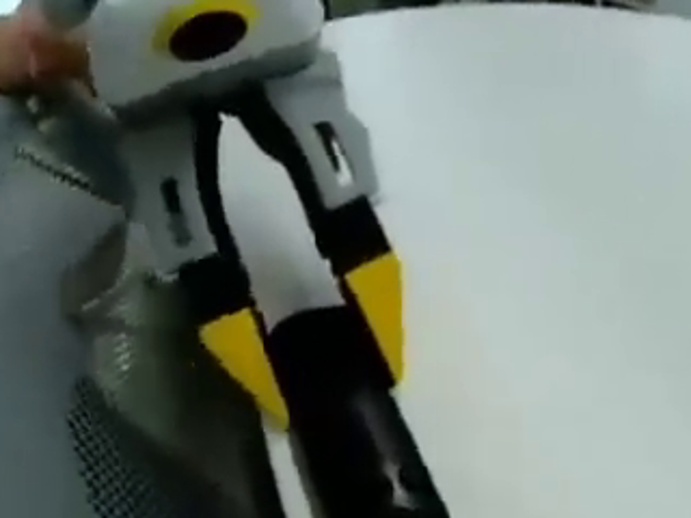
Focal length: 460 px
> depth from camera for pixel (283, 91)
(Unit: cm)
15.9 centimetres
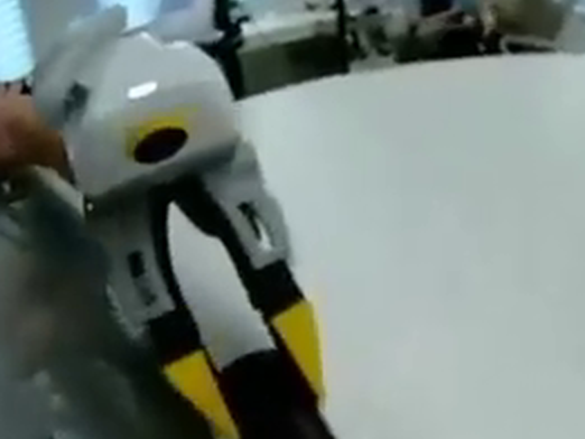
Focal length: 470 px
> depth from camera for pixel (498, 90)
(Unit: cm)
66.9 centimetres
